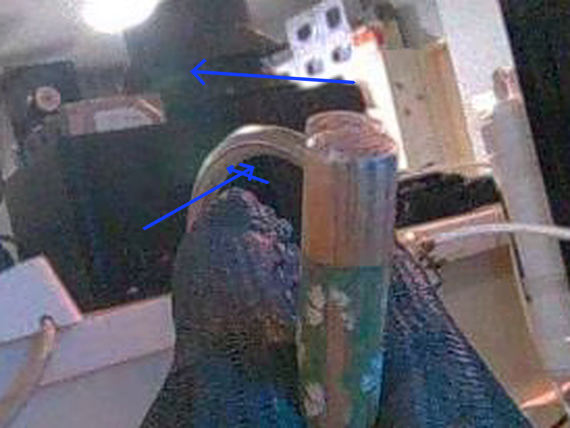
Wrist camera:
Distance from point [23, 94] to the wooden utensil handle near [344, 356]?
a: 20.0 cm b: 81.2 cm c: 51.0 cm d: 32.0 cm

b: 81.2 cm

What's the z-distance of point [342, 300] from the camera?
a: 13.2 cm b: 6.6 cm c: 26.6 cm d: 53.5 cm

b: 6.6 cm

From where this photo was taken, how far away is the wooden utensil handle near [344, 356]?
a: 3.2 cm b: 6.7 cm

b: 6.7 cm

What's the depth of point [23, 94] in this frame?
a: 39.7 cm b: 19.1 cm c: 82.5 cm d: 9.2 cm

c: 82.5 cm

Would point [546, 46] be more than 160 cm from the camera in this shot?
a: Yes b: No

b: No

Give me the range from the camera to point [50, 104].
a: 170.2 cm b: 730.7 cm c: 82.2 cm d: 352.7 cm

c: 82.2 cm

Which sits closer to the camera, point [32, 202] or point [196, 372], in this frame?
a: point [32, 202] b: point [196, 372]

b: point [196, 372]

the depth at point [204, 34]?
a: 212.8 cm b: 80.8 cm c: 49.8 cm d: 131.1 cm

b: 80.8 cm

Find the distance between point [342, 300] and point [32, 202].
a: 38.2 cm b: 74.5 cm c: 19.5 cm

b: 74.5 cm

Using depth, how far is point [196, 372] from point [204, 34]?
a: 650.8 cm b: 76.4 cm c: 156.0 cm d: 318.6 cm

b: 76.4 cm

